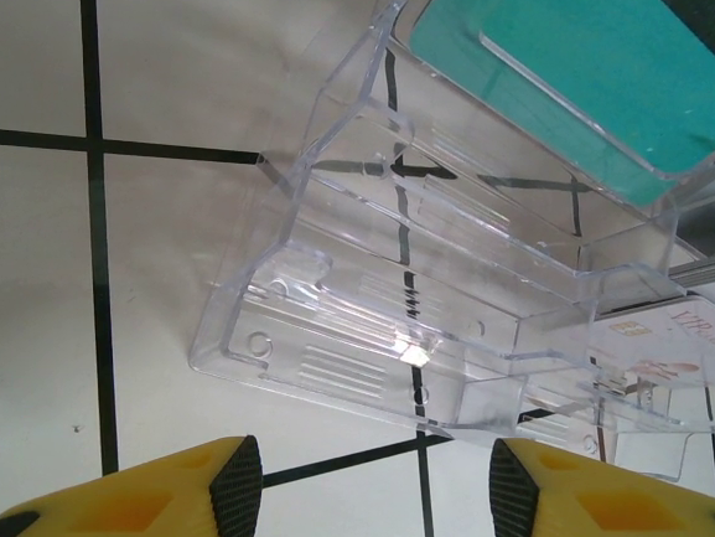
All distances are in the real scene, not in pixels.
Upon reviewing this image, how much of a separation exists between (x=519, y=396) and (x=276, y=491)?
4.24 inches

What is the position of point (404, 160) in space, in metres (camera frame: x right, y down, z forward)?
(0.018, -0.041, 0.188)

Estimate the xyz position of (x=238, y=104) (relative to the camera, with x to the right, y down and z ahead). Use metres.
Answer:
(-0.038, -0.052, 0.159)

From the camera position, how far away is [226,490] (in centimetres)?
7.5

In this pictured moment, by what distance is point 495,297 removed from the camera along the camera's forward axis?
202 mm

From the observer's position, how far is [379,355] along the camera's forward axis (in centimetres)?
17.3

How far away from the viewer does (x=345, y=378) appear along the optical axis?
0.166m

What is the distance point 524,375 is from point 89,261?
0.548 ft

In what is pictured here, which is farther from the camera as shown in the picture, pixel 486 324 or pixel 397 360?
pixel 486 324

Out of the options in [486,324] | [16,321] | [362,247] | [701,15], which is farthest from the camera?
[486,324]

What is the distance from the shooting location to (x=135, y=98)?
0.474 ft

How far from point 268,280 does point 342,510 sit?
0.261 ft

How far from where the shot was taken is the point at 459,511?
0.595 ft

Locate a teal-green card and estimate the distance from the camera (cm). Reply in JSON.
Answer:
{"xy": [594, 68], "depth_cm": 10.8}

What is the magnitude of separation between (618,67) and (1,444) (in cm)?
17.1

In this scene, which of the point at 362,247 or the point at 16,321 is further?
the point at 362,247

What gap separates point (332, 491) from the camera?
15.9 cm

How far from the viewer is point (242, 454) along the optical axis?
3.29 inches
